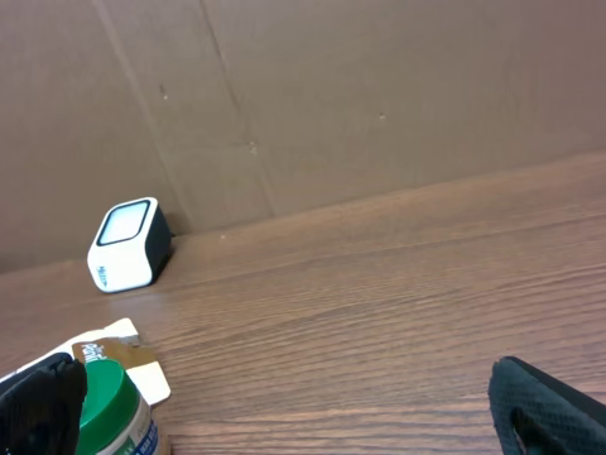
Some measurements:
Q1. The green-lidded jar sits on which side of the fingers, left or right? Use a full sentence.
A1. The lateral correction needed for the green-lidded jar is to the left.

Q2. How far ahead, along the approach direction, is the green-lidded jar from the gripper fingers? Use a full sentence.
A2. In the gripper's forward direction, the gap from the tips to the green-lidded jar measures 4.2 in.

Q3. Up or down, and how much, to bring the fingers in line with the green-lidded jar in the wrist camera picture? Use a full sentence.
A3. To bring the jaws onto the green-lidded jar vertically in the wrist view, the gripper should travel 5.9 in down.

